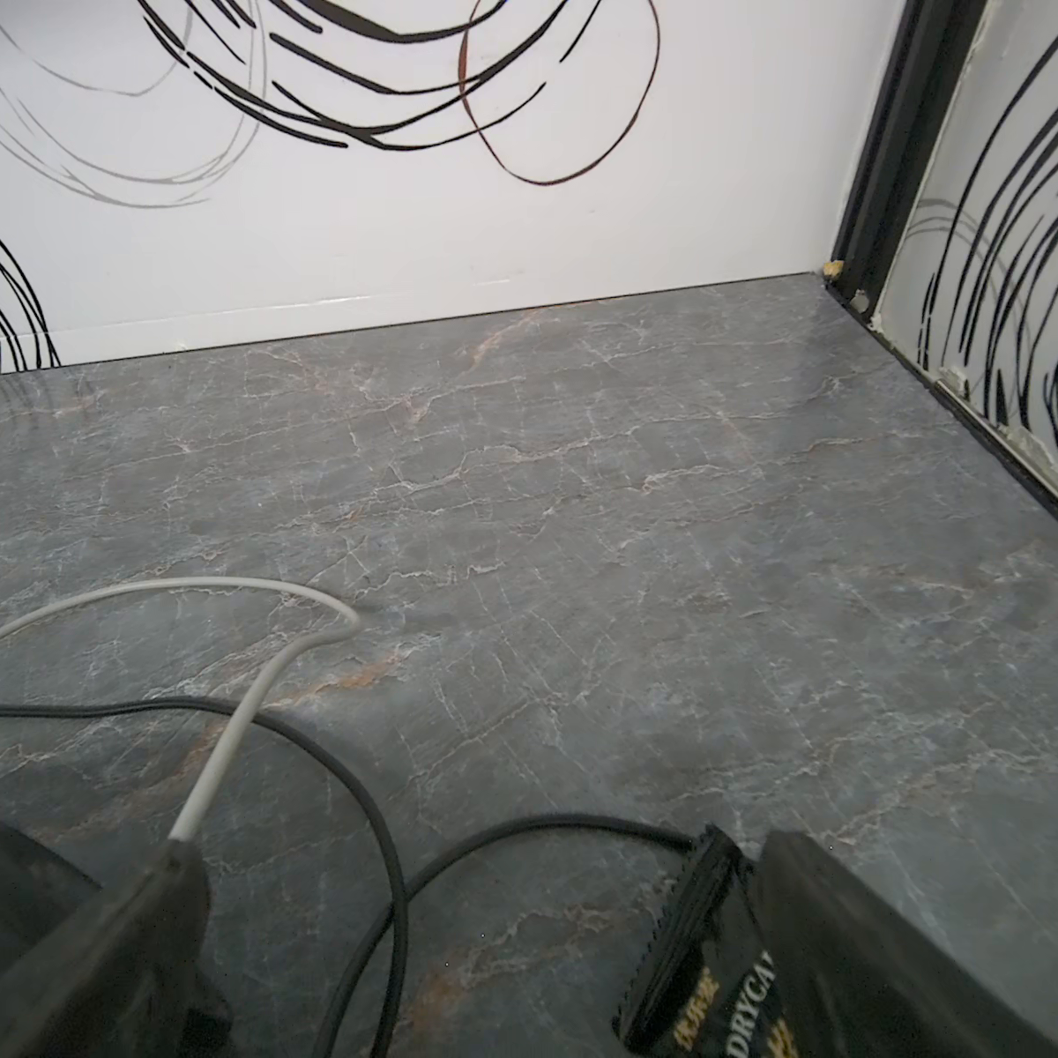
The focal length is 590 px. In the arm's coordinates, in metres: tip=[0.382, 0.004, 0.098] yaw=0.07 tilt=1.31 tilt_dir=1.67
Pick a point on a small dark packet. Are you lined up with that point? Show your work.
Small dark packet: at (783, 967)
Spot straight below the gripper: (505, 1003)
Offset right in the image ≈ 0.045 m
Offset up in the image ≈ -0.013 m (as if seen from straight overhead; perspective puts the point's pixel above the landing spot)
Image right, in the arm's axes = (cos(yaw), sin(yaw)) = (cos(0.07), sin(0.07)) = (0.998, 0.070)
Image up, in the arm's axes = (-sin(yaw), cos(yaw)) = (-0.070, 0.998)
Move = offset right × image right + offset up × image up = 0.045 × (0.998, 0.070) + (-0.013) × (-0.070, 0.998) = (0.046, -0.010) m
New position = tip + move = (0.382, 0.004) + (0.046, -0.010) = (0.428, -0.006) m
Length of the move = √(0.046² + (-0.010)²) = 0.047 m
Lined up (within 0.02 m)? 0.047 ≥ 0.02, so no
